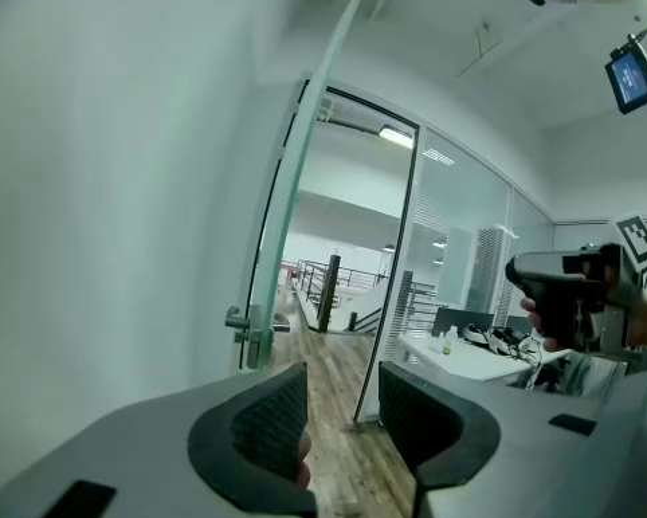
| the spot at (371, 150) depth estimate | 304.5 cm |
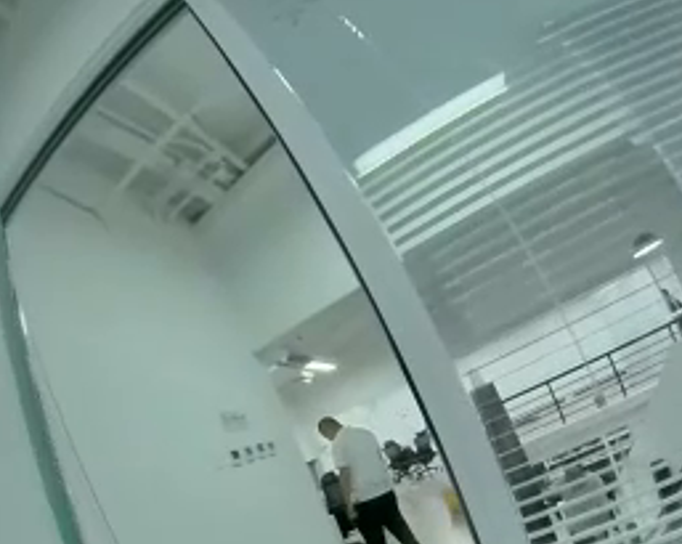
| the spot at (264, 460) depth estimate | 202.9 cm |
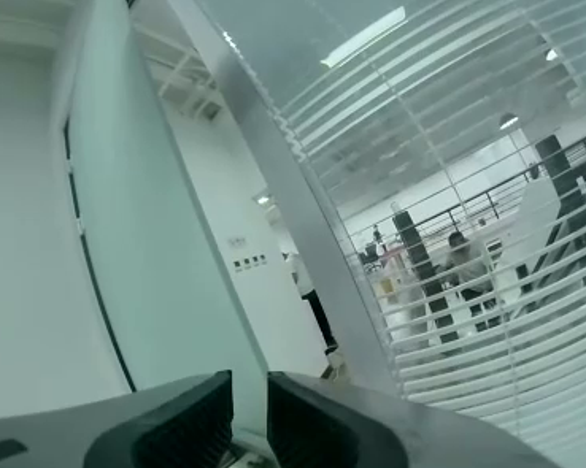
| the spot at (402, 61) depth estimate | 26.2 cm |
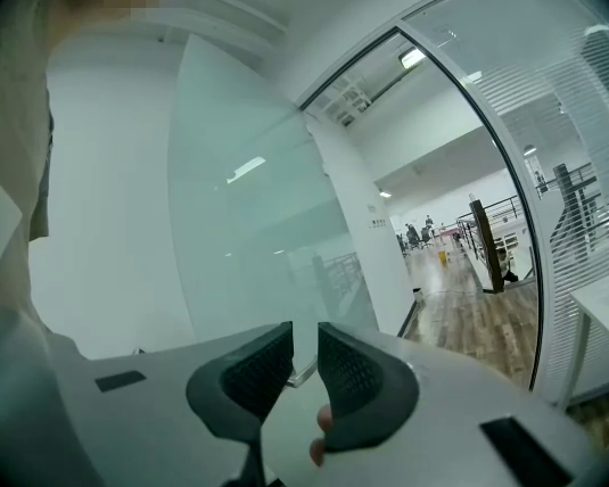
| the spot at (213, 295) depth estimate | 34.7 cm |
